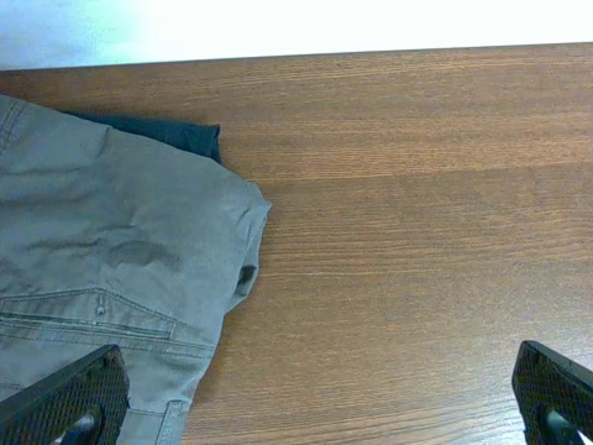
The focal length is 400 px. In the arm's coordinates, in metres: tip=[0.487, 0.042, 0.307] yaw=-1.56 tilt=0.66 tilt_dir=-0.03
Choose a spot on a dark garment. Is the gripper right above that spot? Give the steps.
Dark garment: pixel (192, 137)
Spot straight below the gripper: (312, 320)
Gap right in the image ~ -0.122 m
Gap up in the image ~ 0.176 m
Image right, in the arm's axes = (cos(yaw), sin(yaw)) = (cos(-1.56), sin(-1.56)) = (0.011, -1.000)
Image up, in the arm's axes = (-sin(yaw), cos(yaw)) = (1.000, 0.011)
Move = gap right * image right + gap up * image up = -0.122 * (0.011, -1.000) + 0.176 * (1.000, 0.011) = (0.175, 0.124) m
New position = tip + move = (0.487, 0.042) + (0.175, 0.124) = (0.662, 0.166) m
Distance to move = sqrt(0.175**2 + 0.124**2) = 0.214 m
Lined up (within 0.02 m)? 0.214 >= 0.02, so no
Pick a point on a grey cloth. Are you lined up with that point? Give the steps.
Grey cloth: pixel (95, 226)
Spot straight below the gripper: (312, 320)
Gap right in the image ~ -0.184 m
Gap up in the image ~ 0.077 m
Image right, in the arm's axes = (cos(yaw), sin(yaw)) = (cos(-1.56), sin(-1.56)) = (0.011, -1.000)
Image up, in the arm's axes = (-sin(yaw), cos(yaw)) = (1.000, 0.011)
Move = gap right * image right + gap up * image up = -0.184 * (0.011, -1.000) + 0.077 * (1.000, 0.011) = (0.075, 0.185) m
New position = tip + move = (0.487, 0.042) + (0.075, 0.185) = (0.562, 0.227) m
Distance to move = sqrt(0.075**2 + 0.185**2) = 0.200 m
Lined up (within 0.02 m)? 0.200 >= 0.02, so no
